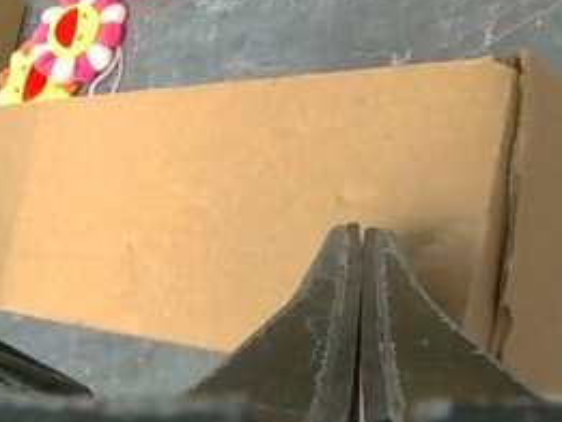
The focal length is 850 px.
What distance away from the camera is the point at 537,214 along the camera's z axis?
0.155m

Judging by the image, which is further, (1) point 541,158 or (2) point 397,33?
(2) point 397,33

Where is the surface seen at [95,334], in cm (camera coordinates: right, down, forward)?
(-10.5, 7.0, 50.6)

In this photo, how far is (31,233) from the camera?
0.239 meters

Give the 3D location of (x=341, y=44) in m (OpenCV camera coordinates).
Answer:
(0.031, -0.086, 0.429)

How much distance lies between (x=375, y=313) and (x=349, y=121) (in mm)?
73

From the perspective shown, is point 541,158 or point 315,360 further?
point 541,158

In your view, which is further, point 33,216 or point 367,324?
point 33,216

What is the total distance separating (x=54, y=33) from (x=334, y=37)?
230mm

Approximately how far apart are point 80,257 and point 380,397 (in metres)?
0.153

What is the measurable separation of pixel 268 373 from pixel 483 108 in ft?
0.269

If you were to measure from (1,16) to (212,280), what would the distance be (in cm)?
52.3

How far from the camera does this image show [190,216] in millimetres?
197

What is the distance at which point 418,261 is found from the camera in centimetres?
15.1

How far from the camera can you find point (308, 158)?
17.6cm

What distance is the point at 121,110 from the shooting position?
0.742ft

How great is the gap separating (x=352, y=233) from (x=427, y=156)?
24 mm

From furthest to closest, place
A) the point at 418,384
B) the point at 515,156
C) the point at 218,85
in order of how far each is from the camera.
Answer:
the point at 218,85 → the point at 515,156 → the point at 418,384

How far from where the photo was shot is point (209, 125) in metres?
0.201

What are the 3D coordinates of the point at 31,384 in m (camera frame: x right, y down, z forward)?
(-0.066, 0.046, 0.238)

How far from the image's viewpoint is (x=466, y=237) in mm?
146

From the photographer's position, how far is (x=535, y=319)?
0.511 ft

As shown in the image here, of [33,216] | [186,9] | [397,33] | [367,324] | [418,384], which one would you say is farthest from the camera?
[186,9]
